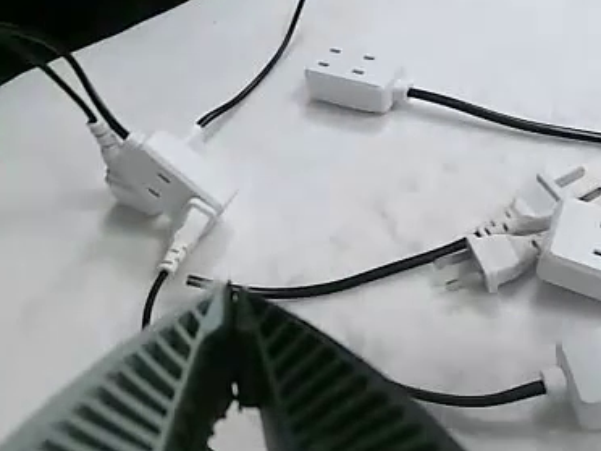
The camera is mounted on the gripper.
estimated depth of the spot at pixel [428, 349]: 290 mm
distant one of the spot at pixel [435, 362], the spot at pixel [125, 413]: the spot at pixel [435, 362]
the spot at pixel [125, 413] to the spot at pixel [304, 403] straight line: 24 mm
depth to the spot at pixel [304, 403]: 103 mm
